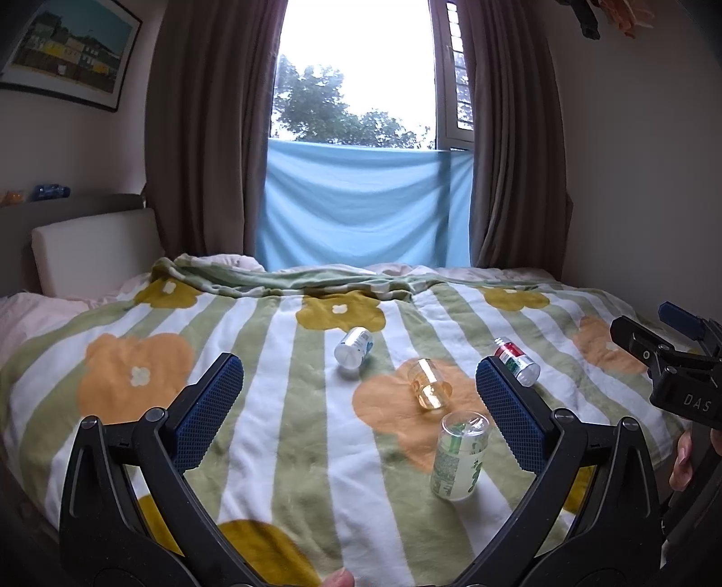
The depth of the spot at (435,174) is 53 inches.
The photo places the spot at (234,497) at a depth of 9 inches.
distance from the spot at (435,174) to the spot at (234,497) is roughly 58 inches
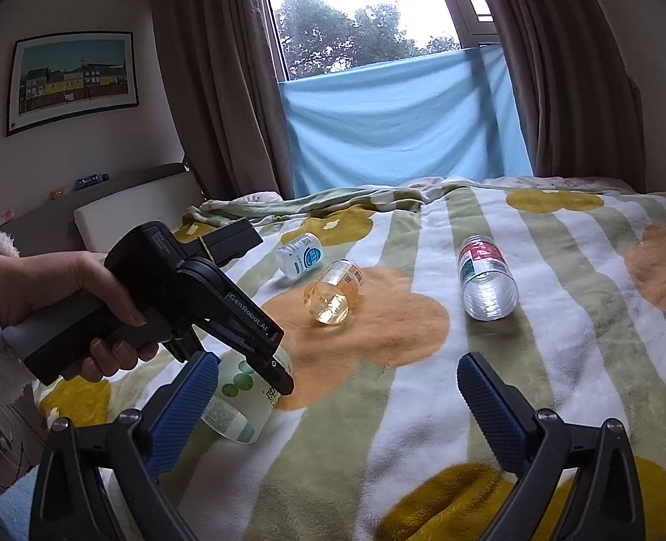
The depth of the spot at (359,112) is 45 inches.
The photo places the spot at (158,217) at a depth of 42 inches.
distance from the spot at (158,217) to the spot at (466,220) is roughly 47 inches
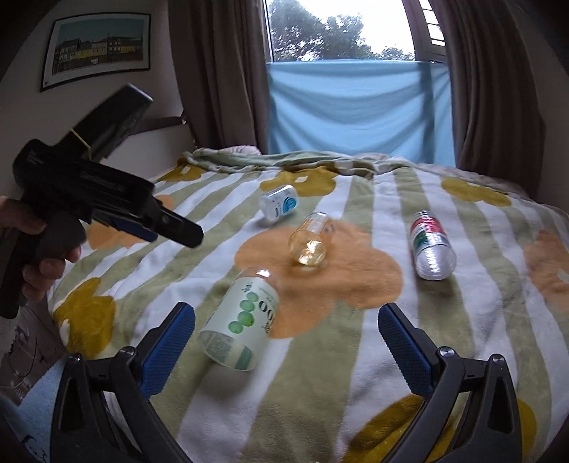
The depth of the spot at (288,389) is 7 inches.
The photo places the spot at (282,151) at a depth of 51 inches.
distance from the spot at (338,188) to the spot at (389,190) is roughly 6 inches
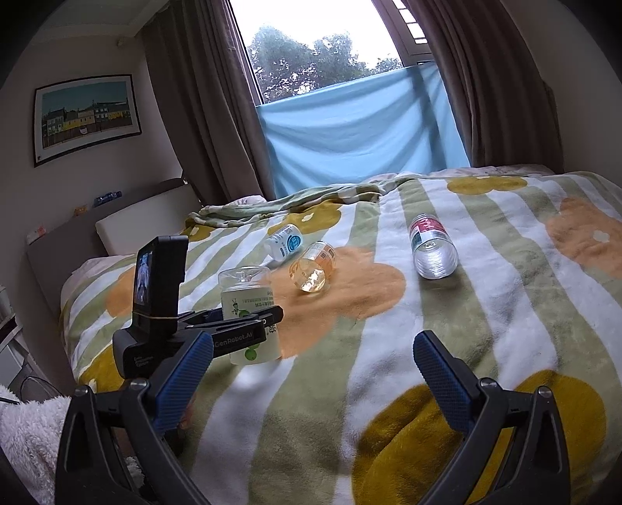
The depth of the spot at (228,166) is 46 inches.
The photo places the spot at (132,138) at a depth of 40 inches.
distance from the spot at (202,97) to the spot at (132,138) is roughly 20 inches
